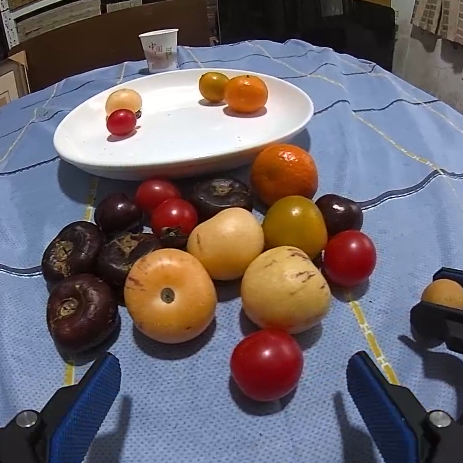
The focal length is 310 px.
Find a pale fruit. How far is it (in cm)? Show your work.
Location: (285, 292)
Edge pixels: (256, 258), (310, 327)
Span in the image = √((310 - 256)² + (327 - 258)²) = 88 px
Physical span ≈ 3.8 cm
Distance = focal length × physical span / span in the image = 310 × 3.8 / 88 = 13.4 cm
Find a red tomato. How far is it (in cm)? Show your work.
Location: (266, 364)
Edge pixels: (234, 378), (301, 351)
Span in the image = √((301 - 234)² + (378 - 351)²) = 72 px
Physical span ≈ 2.9 cm
Distance = focal length × physical span / span in the image = 310 × 2.9 / 72 = 12.5 cm
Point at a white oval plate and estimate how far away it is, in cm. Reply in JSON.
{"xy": [183, 135], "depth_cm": 27.1}
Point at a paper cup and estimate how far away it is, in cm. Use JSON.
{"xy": [158, 42], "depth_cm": 41.8}
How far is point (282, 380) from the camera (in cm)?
11.4
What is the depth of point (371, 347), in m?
0.141
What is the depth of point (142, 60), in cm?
105.7
